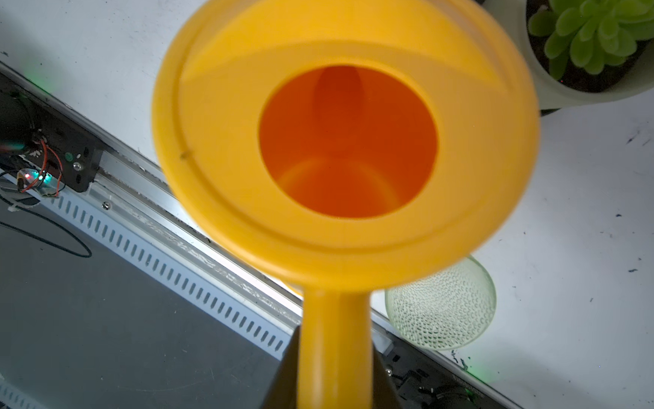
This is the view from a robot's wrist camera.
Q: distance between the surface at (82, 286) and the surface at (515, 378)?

57.1 cm.

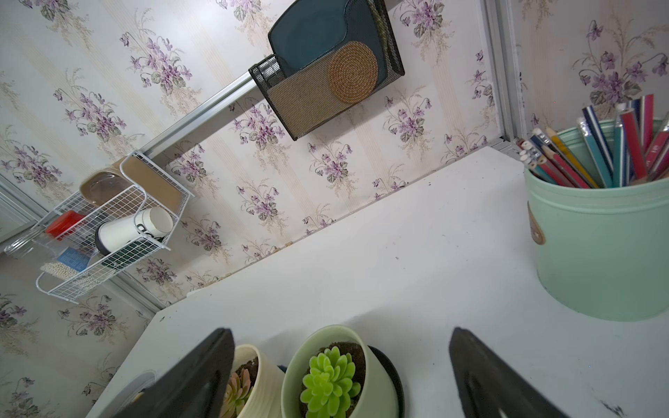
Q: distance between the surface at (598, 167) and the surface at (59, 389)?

109.3 cm.

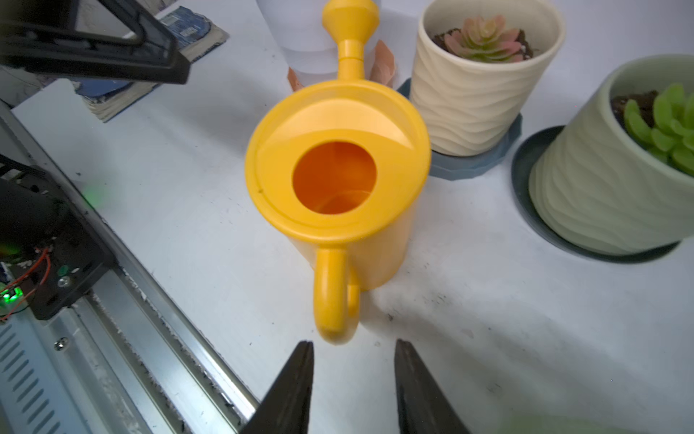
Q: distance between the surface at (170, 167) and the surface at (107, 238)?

9.3 cm.

